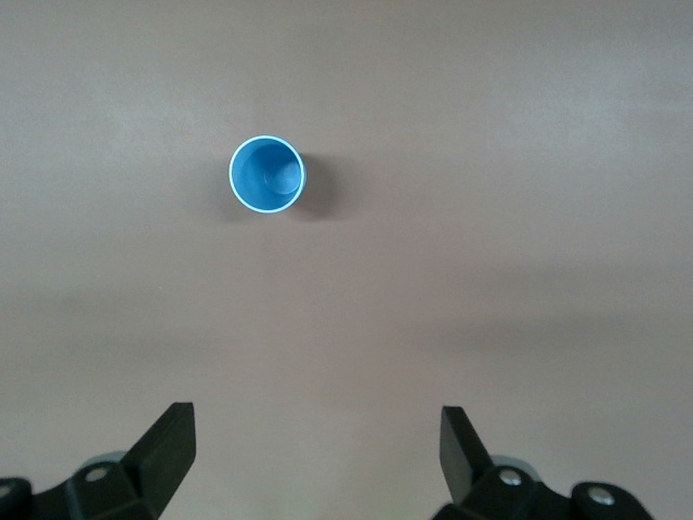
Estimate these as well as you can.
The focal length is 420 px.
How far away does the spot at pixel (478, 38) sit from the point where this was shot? 19.7 in or so.
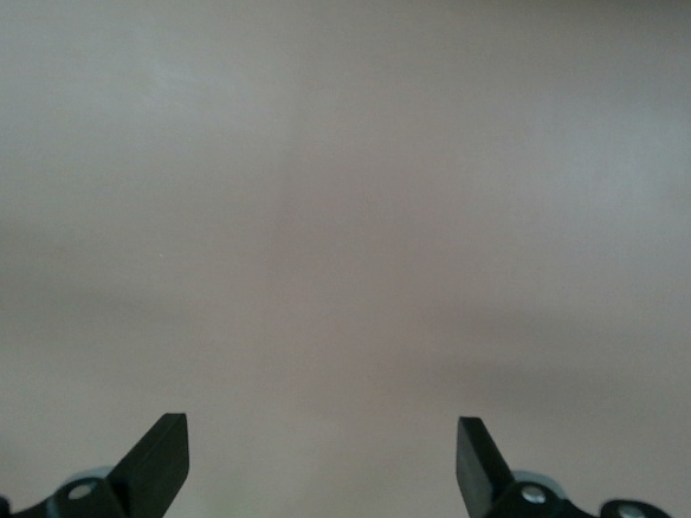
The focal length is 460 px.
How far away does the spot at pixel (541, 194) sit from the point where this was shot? 22.4 in or so.
